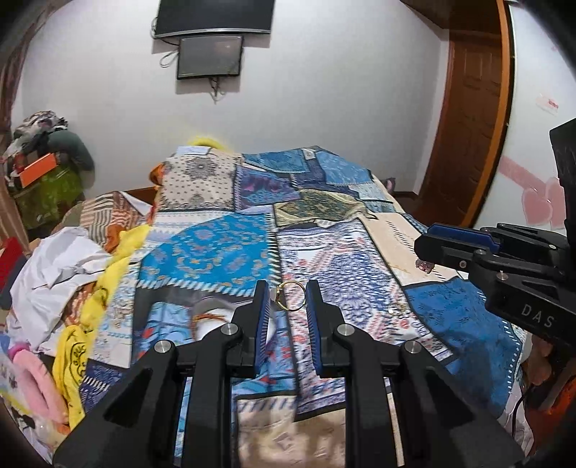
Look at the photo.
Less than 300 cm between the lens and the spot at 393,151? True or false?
True

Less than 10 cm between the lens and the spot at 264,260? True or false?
False

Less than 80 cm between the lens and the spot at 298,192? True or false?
True

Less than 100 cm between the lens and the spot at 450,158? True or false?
False

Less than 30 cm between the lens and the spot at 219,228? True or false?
False

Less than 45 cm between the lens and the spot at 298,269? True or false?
True

